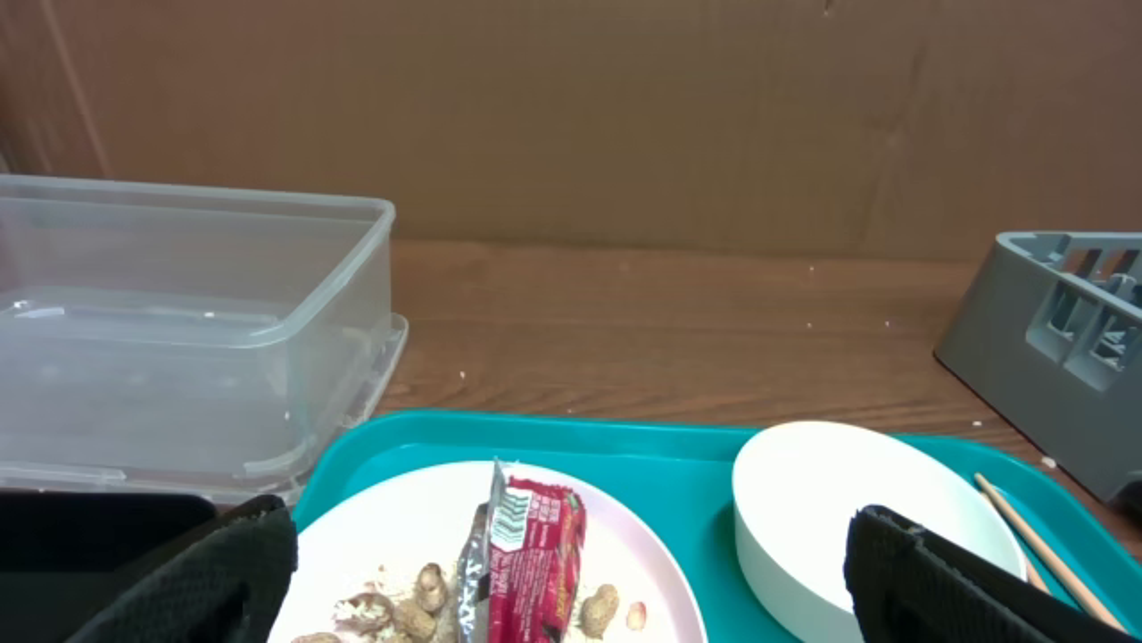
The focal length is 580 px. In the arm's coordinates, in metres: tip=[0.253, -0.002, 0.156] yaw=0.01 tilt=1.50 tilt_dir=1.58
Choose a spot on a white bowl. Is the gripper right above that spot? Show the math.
White bowl: at (818, 470)
Spot straight below the gripper: below the picture
Error right in the picture ≈ 0.144 m
Error up in the picture ≈ 0.167 m
Picture right, in the arm's axes = (cos(yaw), sin(yaw)) = (cos(0.01), sin(0.01)) = (1.000, 0.010)
Picture up, in the arm's axes = (-sin(yaw), cos(yaw)) = (-0.010, 1.000)
Move = error right * picture right + error up * picture up = 0.144 * (1.000, 0.010) + 0.167 * (-0.010, 1.000) = (0.142, 0.168) m
New position = tip + move = (0.253, -0.002) + (0.142, 0.168) = (0.395, 0.166) m
Distance to move = sqrt(0.142^2 + 0.168^2) = 0.220 m
Lined up (within 0.02 m)? 0.220 >= 0.02, so no
